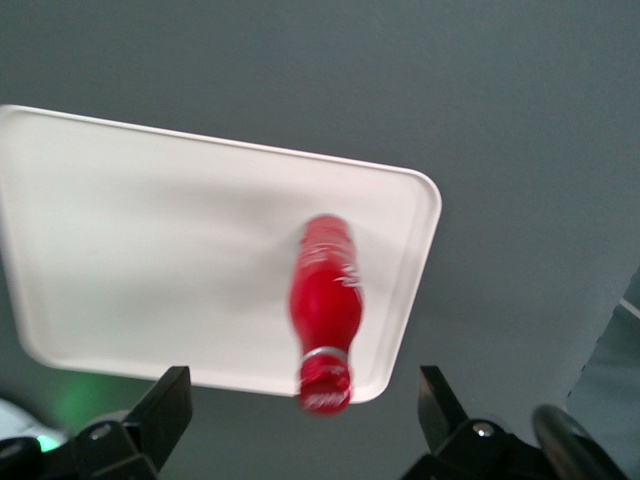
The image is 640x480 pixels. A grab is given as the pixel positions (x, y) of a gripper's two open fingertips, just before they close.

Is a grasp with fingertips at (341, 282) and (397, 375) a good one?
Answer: No

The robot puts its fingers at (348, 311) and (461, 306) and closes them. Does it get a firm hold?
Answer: No

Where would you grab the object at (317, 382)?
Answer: [[269, 363], [377, 358]]

